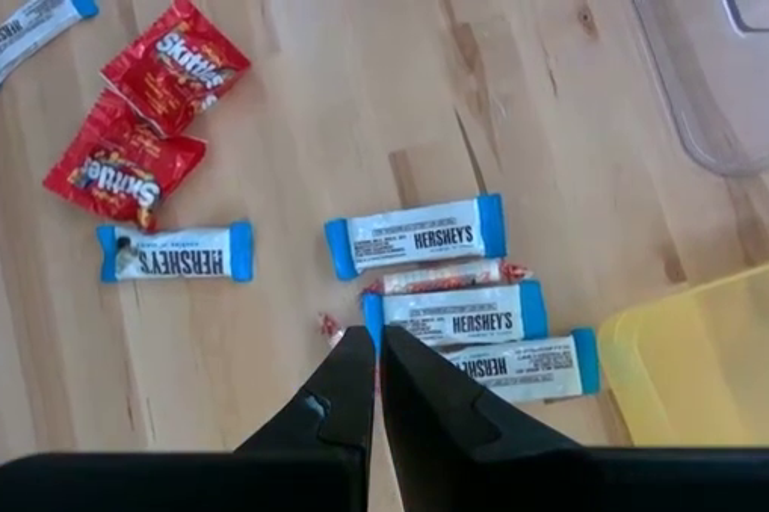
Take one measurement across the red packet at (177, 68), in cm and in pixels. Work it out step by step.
Real size ≈ 7.1 cm
Opposite edges: (135, 110), (217, 29)
Size in pixels = √((217 − 135)² + (110 − 29)²) = 115 px
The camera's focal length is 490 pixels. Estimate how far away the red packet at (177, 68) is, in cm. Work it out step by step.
Depth = focal length × real size / size in pixels = 490 × 7.1 / 115 = 30.3 cm
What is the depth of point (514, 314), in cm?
25.5
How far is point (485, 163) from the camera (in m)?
0.27
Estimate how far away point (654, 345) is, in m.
0.25
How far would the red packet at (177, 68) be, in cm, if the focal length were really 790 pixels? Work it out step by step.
Depth = focal length × real size / size in pixels = 790 × 7.1 / 115 = 48.8 cm
